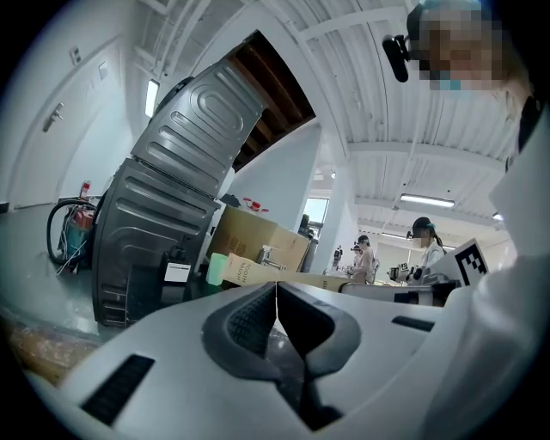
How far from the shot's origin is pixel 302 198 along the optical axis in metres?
1.307

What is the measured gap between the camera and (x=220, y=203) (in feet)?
4.217

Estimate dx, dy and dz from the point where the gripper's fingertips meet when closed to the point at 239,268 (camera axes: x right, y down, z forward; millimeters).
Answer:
(-59, 17, 64)

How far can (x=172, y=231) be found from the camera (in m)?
0.508

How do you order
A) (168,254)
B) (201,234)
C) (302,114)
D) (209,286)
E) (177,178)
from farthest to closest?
1. (302,114)
2. (201,234)
3. (177,178)
4. (209,286)
5. (168,254)

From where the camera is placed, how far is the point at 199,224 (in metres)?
0.612

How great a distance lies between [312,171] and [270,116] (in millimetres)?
936

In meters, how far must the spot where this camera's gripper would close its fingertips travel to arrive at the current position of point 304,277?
0.064

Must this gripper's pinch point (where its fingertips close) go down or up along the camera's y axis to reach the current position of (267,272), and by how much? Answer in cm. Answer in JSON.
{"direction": "down", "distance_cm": 2.0}

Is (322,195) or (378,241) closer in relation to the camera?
(322,195)

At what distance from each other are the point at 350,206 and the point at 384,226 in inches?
67.73

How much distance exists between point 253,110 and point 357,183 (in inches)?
110.76

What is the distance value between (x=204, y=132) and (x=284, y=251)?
0.800m

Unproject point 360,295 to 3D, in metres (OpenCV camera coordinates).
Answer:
(0.095, 0.085, 0.117)

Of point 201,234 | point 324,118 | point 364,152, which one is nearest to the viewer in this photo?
point 201,234

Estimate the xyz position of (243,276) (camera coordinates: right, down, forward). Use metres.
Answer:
(-0.044, 0.080, 0.170)

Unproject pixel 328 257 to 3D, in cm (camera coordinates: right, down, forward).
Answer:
(76.0, 54.3, 172.0)

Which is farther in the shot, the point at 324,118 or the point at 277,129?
the point at 277,129

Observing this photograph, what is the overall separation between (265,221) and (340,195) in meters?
1.656

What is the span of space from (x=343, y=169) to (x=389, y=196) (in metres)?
1.710

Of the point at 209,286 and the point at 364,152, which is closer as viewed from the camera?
the point at 209,286

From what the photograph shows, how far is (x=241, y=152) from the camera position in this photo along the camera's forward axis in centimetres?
187.7

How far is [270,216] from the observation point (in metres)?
1.455

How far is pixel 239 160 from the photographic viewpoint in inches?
75.00

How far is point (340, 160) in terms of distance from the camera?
1.873 metres

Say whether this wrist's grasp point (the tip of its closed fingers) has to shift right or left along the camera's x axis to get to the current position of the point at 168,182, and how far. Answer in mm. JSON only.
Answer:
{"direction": "left", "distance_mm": 474}

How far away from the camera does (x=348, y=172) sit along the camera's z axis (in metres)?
1.973
